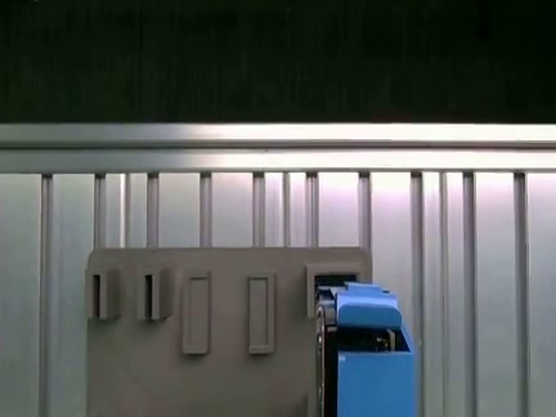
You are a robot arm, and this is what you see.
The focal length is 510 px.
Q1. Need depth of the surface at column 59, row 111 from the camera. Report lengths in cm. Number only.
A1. 125.7

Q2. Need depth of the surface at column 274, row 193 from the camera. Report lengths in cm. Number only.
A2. 38.7

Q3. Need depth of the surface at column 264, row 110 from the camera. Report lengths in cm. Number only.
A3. 122.2

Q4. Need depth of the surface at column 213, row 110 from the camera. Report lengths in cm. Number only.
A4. 123.0

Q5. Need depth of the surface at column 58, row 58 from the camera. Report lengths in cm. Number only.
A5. 126.9

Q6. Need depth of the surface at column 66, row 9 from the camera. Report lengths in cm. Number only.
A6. 128.0

